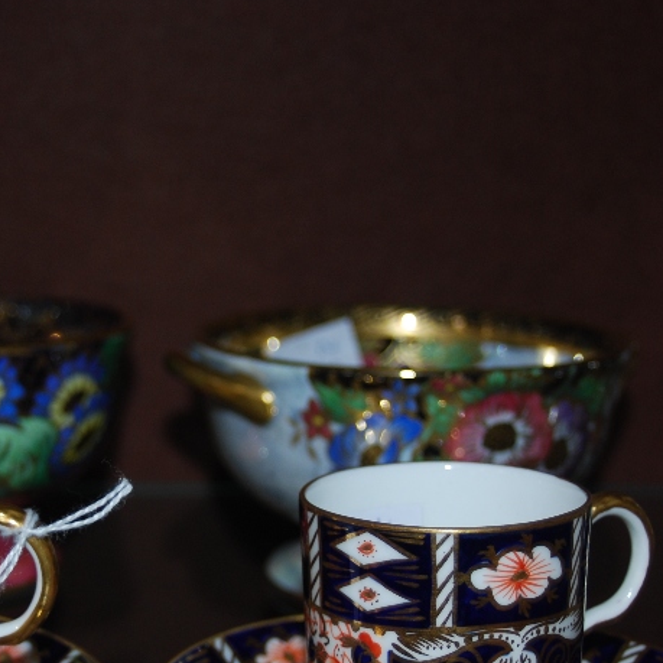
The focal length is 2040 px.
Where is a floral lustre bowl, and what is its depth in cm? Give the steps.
Location: (406, 396)
Endpoints: (176, 374), (623, 383)
Size in pixels = √((623 − 176)² + (383 − 374)²) = 447 px
Real size ≈ 11.4 cm
Depth = focal length × real size ÷ size in pixels = 2040 × 11.4 ÷ 447 = 52.0 cm
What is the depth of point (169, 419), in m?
0.658
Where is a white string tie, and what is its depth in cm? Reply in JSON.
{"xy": [48, 530], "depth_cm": 42.5}
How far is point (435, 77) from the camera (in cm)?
62.0
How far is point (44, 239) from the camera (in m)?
0.637
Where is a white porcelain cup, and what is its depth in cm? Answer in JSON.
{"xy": [452, 621], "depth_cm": 40.4}
